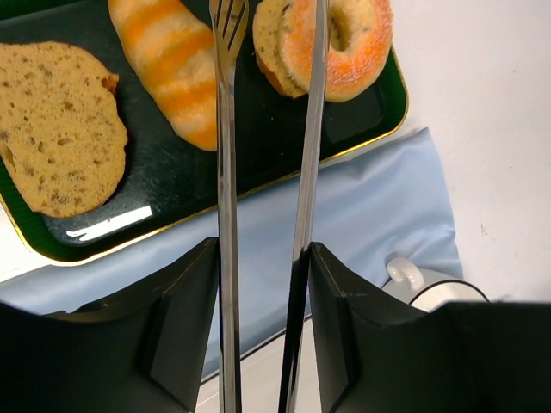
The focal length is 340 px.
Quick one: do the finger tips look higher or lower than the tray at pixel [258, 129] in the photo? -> Lower.
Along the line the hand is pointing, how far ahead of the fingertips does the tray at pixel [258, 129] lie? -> 14 centimeters.
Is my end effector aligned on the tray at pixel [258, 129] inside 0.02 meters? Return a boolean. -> False
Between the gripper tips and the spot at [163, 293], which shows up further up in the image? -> The gripper tips.
